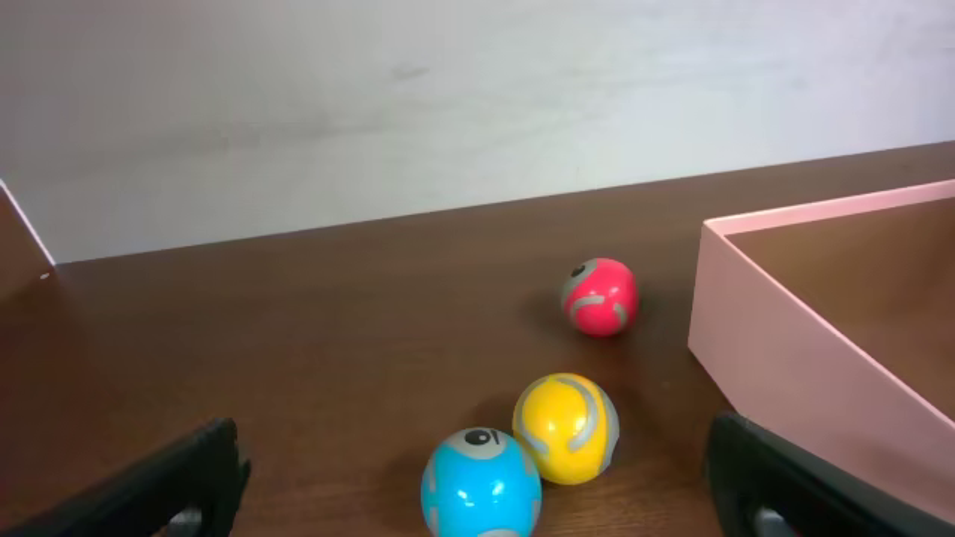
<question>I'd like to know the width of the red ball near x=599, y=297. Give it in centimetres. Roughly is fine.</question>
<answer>Somewhere near 5 centimetres.</answer>
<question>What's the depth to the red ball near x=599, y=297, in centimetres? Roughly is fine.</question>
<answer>About 35 centimetres from the camera.</answer>
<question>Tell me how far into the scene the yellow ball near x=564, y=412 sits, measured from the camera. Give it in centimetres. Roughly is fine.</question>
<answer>Estimated at 25 centimetres.</answer>
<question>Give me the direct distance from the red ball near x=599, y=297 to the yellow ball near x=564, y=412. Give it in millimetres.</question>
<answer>That's roughly 120 millimetres.</answer>
